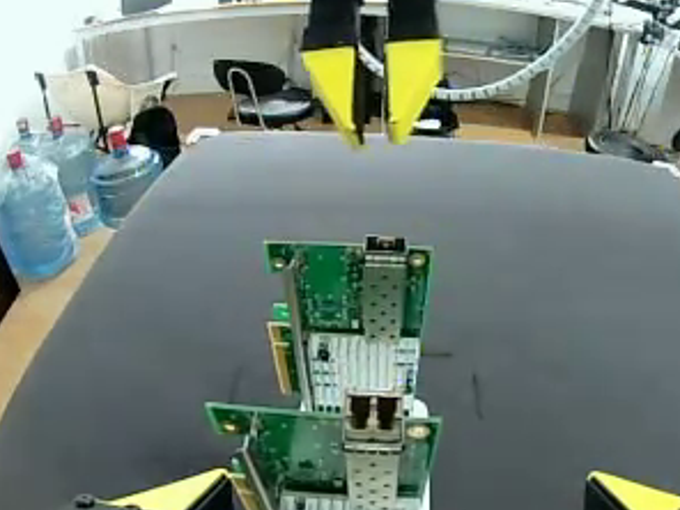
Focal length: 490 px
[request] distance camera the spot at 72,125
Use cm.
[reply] 182.8cm
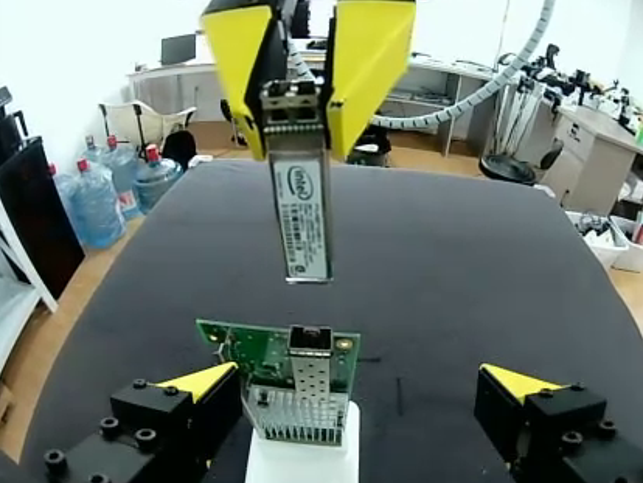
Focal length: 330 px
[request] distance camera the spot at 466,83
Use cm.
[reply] 219.3cm
